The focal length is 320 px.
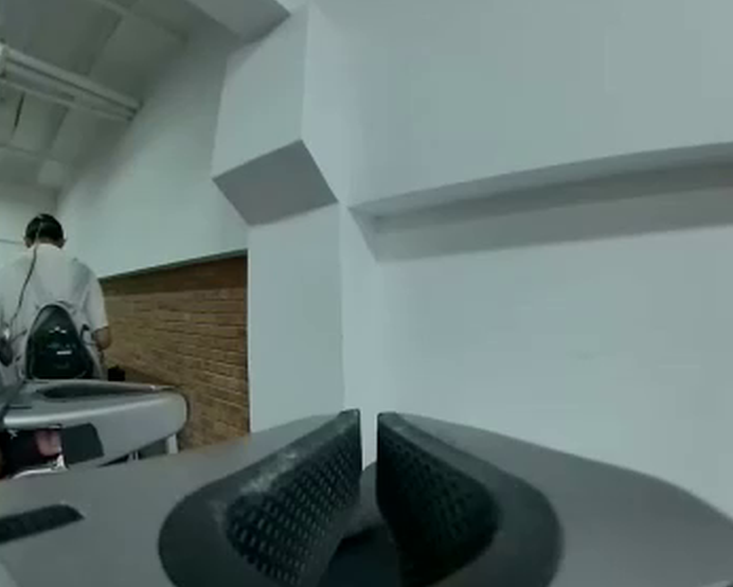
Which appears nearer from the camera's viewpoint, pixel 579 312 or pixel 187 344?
pixel 579 312

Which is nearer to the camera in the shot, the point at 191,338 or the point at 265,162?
the point at 265,162

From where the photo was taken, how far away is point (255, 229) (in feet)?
3.997

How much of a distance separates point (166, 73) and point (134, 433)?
3.292 meters

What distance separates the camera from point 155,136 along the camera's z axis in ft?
6.796

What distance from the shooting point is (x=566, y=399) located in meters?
0.818

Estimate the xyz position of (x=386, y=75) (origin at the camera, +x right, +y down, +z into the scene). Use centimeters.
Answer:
(7.3, -75.0, 95.0)

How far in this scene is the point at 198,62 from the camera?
1.848 meters

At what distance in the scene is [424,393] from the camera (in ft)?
3.435

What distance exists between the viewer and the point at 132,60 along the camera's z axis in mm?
2150

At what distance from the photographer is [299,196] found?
1027 mm

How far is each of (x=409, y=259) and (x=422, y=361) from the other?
0.344 meters

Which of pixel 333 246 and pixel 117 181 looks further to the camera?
pixel 117 181

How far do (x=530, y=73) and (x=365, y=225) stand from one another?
28.00 inches

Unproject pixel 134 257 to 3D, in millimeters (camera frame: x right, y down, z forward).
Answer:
(-1751, -234, 2087)

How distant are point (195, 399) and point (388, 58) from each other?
2.142m

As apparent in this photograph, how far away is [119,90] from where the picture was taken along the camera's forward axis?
248.6cm

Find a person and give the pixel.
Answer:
(47, 301)
